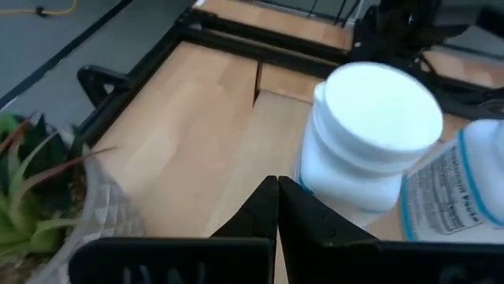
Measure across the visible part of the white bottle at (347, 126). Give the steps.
Real size ≈ 3.8 cm
Endpoints: (314, 104), (408, 166)
Size in pixels = √((408 - 314)² + (166 - 104)²) = 113 px
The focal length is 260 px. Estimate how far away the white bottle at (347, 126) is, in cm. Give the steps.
Distance = focal length × real size / size in pixels = 260 × 3.8 / 113 = 8.7 cm
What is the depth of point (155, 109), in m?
0.366
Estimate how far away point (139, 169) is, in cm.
30.9
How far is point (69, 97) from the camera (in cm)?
148.0
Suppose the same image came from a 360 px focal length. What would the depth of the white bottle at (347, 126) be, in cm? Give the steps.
Distance = focal length × real size / size in pixels = 360 × 3.8 / 113 = 12.1 cm
